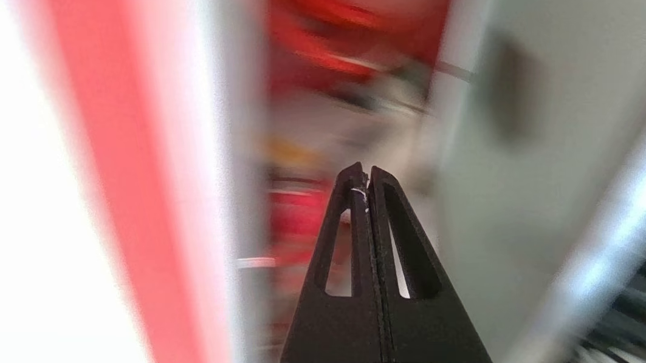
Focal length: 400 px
At what distance from the camera does pixel 102,85 appear? Give it in inches.
11.7
the depth at pixel 136,137? Give it in inches.
11.9
Please give distance of pixel 102,85 from pixel 103,65. Give it in inches.
0.7
Give me the range from the camera to pixel 103,65. Give it in inches.
11.3
